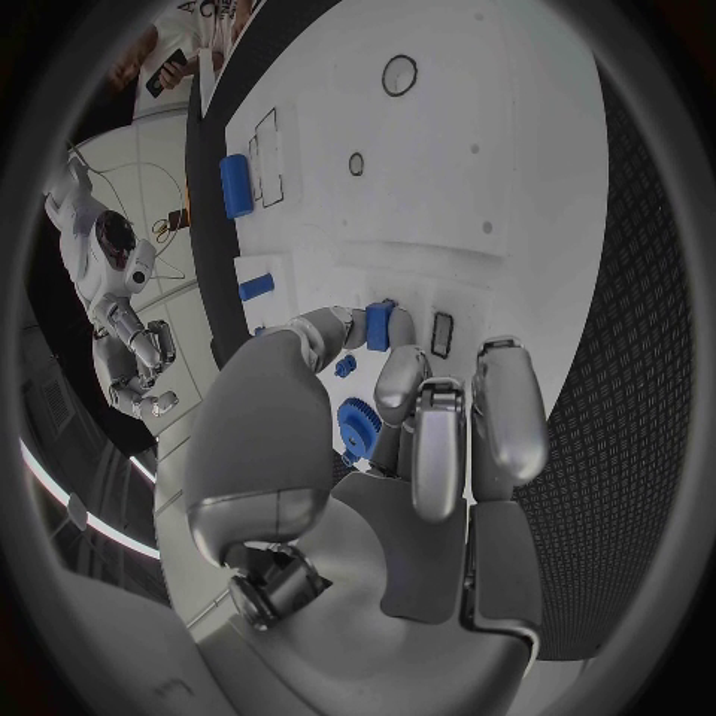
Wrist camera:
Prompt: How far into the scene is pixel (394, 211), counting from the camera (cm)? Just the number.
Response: 10.9

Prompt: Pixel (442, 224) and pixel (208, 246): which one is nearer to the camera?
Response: pixel (442, 224)

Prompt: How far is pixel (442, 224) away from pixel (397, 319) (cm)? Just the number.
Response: 5.1

